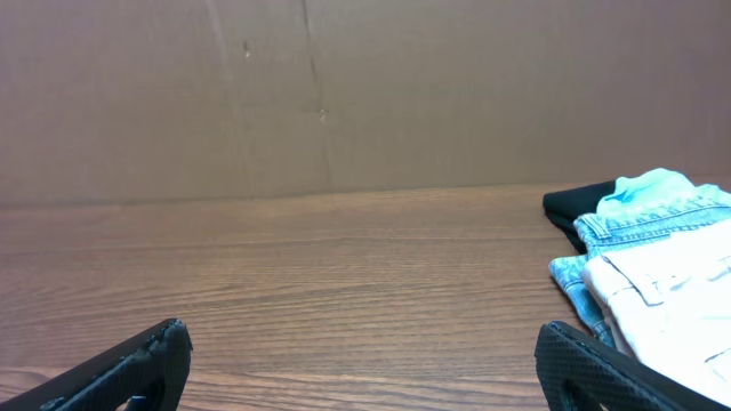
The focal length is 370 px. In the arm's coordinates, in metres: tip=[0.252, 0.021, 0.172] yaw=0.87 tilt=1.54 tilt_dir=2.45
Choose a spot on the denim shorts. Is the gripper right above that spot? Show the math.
Denim shorts: at (637, 226)
Where the gripper would land: below the image
Offset right in the image ~ 0.259 m
Offset up in the image ~ 0.250 m
Image right, in the arm's axes = (cos(yaw), sin(yaw)) = (cos(0.87), sin(0.87)) = (0.645, 0.764)
Image up, in the arm's axes = (-sin(yaw), cos(yaw)) = (-0.764, 0.645)
Move = offset right * image right + offset up * image up = 0.259 * (0.645, 0.764) + 0.250 * (-0.764, 0.645) = (-0.024, 0.359) m
New position = tip + move = (0.252, 0.021) + (-0.024, 0.359) = (0.228, 0.380) m
Length of the move = sqrt((-0.024)**2 + 0.359**2) = 0.360 m
Lined up (within 0.02 m)? 0.360 >= 0.02, so no
